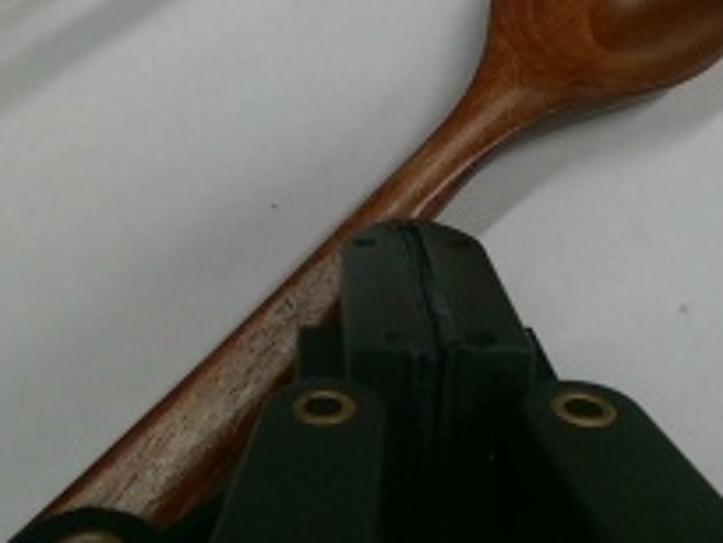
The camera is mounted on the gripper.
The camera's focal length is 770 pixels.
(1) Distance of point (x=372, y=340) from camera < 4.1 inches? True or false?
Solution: True.
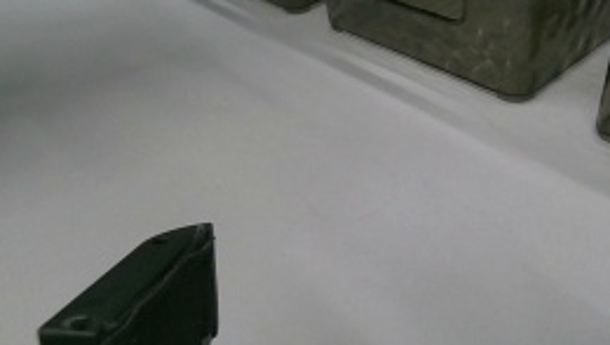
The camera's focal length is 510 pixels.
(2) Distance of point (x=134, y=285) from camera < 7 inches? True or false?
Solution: True.
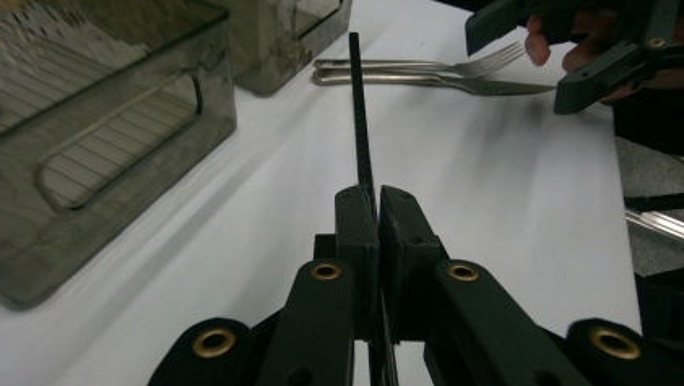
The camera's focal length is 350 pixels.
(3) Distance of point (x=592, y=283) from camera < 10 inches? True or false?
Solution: True.
